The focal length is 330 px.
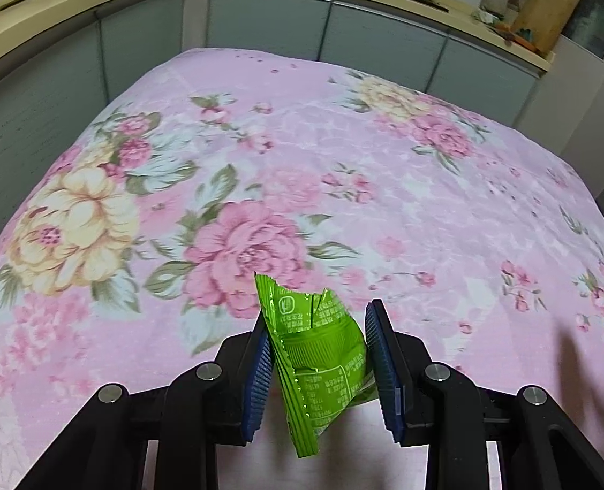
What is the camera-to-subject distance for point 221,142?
25.8 centimetres

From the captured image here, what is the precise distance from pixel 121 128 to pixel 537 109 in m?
1.180

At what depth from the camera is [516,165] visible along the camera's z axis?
345mm

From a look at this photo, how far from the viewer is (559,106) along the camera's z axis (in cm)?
73.3

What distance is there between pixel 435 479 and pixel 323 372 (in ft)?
0.178

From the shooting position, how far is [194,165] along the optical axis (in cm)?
23.6

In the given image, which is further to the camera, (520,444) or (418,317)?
(418,317)

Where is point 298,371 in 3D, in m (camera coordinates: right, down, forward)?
(-0.001, 0.040, 0.099)

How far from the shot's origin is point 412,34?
0.799 metres

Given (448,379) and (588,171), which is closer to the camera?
(448,379)

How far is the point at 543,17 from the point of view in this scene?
0.702 metres

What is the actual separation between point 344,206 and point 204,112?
158mm

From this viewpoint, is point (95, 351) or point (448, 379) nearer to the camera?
point (448, 379)

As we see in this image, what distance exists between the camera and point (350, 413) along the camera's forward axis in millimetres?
150

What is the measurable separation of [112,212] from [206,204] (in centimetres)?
6.8

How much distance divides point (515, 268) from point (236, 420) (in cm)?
25.9

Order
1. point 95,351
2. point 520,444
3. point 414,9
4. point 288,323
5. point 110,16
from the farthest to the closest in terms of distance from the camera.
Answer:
point 414,9
point 110,16
point 95,351
point 288,323
point 520,444

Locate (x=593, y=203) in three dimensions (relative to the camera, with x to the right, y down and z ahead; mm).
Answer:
(452, -60, 362)

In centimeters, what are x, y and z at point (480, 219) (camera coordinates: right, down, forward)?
(15.9, -2.2, 26.4)

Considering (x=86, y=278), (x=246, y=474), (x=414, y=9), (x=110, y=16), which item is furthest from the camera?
(x=414, y=9)

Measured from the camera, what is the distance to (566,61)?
66.8cm

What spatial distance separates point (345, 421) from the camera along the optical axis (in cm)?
14.8

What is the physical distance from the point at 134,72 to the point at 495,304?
84.7 cm
